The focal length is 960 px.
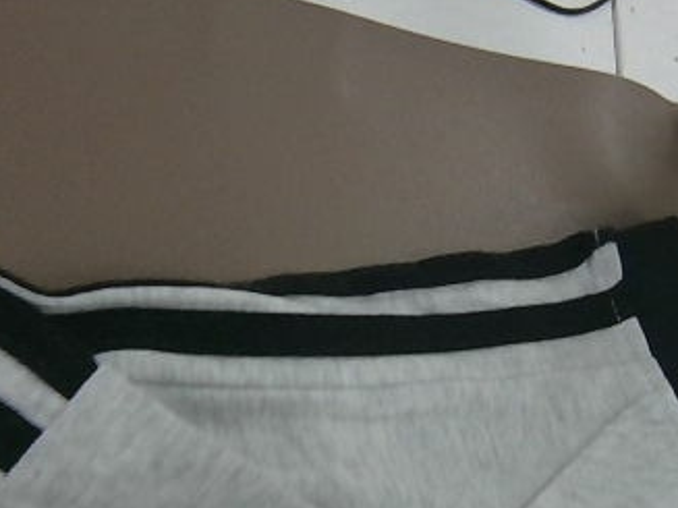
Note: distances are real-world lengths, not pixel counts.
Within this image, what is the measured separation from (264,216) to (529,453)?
0.097 metres

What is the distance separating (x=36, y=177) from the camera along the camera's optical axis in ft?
0.844

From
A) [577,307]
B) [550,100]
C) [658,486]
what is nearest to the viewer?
[658,486]

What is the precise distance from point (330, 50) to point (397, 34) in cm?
2.5

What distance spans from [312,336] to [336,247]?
0.029m

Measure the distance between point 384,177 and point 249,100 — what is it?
0.045 meters

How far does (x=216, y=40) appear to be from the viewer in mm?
297

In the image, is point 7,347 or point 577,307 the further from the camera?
point 577,307

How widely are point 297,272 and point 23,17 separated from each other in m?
0.104

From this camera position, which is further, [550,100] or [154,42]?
[550,100]

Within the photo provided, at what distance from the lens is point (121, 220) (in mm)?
258

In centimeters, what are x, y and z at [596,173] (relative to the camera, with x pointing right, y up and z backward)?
(8.3, 2.6, -31.2)

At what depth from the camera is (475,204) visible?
11.51 inches

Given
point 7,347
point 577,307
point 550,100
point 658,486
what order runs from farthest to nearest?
point 550,100
point 577,307
point 658,486
point 7,347

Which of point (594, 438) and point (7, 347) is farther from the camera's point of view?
point (594, 438)

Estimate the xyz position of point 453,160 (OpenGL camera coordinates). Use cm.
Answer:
(3.5, 2.8, -29.8)

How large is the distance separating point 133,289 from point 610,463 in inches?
5.37

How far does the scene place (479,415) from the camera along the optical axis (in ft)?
0.840

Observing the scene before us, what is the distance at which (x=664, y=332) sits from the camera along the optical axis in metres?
0.286

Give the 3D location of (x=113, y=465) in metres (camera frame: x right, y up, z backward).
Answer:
(-0.052, -0.049, -0.224)

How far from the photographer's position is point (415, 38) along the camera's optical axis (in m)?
0.319

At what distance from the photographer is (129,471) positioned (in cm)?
22.4

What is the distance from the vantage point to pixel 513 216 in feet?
0.962
